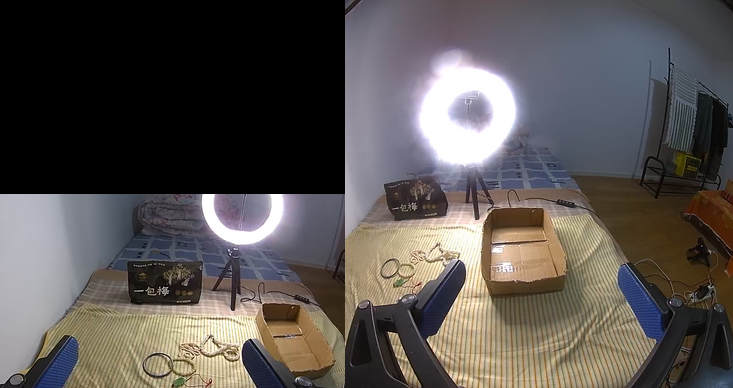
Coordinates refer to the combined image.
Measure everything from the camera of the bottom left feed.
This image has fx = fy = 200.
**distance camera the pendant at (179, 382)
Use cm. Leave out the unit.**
40.1

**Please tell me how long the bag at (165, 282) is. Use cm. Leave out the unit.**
24.0

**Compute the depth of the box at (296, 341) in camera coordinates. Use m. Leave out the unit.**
0.471

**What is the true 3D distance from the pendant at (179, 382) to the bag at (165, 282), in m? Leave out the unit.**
0.324

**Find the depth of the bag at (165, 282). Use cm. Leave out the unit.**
63.4

